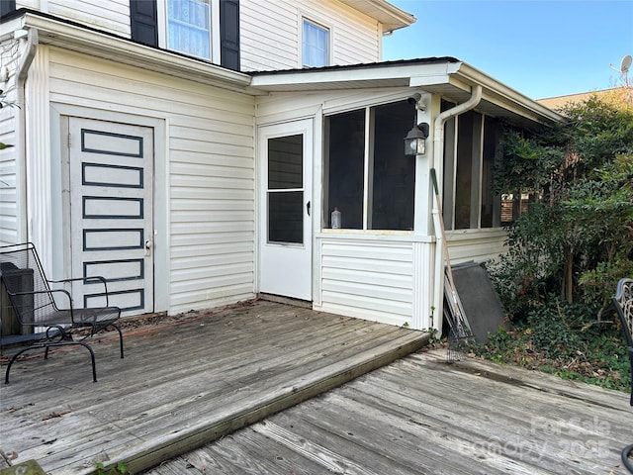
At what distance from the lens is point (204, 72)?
188 inches

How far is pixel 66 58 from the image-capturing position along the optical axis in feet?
13.2

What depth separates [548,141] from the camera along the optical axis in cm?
547

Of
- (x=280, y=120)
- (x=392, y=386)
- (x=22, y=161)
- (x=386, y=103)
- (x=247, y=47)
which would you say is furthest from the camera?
(x=247, y=47)

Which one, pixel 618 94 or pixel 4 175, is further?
pixel 618 94

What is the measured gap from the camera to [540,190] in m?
5.18

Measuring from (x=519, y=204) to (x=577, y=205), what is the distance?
1620mm

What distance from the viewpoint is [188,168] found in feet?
16.5

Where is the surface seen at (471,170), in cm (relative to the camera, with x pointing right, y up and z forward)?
(188, 81, 520)

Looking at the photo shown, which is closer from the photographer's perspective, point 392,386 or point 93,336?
point 392,386

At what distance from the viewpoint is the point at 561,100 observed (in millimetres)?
10023

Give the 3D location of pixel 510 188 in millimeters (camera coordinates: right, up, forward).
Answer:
(2405, 606, 5297)

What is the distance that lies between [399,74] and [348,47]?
497 centimetres

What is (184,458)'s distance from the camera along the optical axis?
2.27 metres

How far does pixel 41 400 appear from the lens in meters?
2.73

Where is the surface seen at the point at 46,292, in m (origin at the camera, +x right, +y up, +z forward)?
(-2.01, -0.41, 3.20)

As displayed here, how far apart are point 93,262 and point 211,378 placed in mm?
2072

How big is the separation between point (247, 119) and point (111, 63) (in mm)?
1769

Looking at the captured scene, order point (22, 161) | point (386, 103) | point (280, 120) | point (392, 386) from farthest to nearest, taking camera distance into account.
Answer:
point (280, 120), point (386, 103), point (22, 161), point (392, 386)

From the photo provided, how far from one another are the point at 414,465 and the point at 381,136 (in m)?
3.35

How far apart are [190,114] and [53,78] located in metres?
1.41

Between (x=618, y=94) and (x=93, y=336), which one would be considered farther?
(x=618, y=94)

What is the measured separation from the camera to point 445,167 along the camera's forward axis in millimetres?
4699
